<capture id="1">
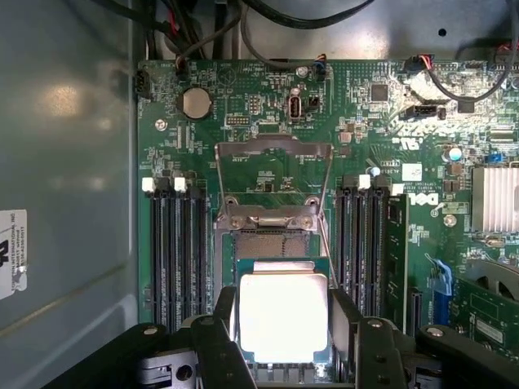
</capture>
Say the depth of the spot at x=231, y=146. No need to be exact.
around 167mm
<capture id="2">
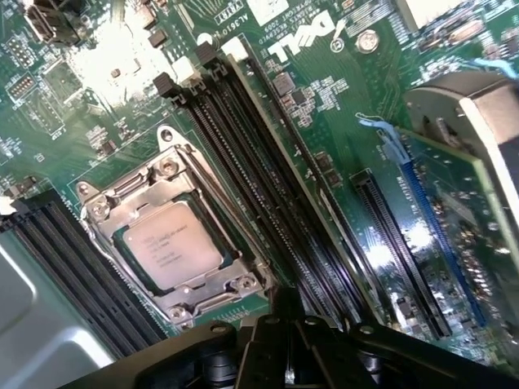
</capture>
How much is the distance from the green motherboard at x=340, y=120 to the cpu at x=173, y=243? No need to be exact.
around 98mm
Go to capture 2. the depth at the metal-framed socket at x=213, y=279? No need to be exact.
around 164mm
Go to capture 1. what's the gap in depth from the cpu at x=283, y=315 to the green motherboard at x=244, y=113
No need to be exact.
around 83mm
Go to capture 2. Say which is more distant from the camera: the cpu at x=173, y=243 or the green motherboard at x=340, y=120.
the cpu
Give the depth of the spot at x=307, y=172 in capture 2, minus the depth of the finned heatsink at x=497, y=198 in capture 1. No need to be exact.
-62mm
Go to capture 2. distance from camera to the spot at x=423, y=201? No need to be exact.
around 134mm
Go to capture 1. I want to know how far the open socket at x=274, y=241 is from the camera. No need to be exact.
around 213mm
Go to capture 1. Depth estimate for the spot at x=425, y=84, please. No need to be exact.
around 215mm
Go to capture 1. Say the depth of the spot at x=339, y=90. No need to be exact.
around 216mm
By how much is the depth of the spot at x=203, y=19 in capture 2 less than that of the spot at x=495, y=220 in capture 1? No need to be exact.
74mm
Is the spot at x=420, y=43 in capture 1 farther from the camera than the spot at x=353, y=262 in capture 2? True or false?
true
